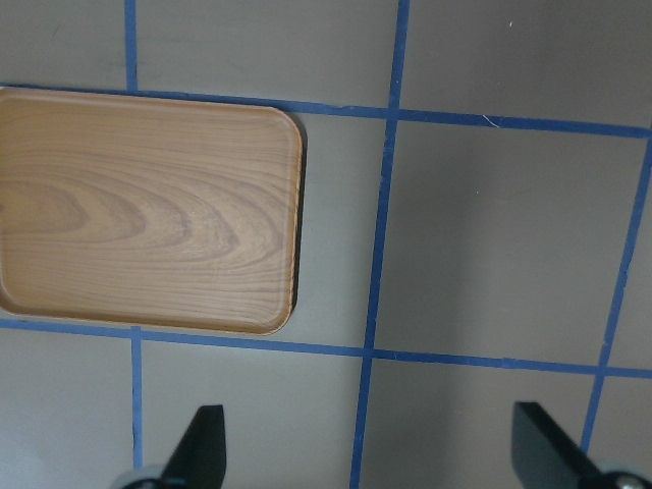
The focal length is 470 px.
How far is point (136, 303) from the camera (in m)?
0.487
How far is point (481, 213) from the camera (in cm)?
45.7
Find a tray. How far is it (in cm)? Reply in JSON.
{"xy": [143, 209], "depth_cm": 46.4}
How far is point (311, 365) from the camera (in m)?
0.498
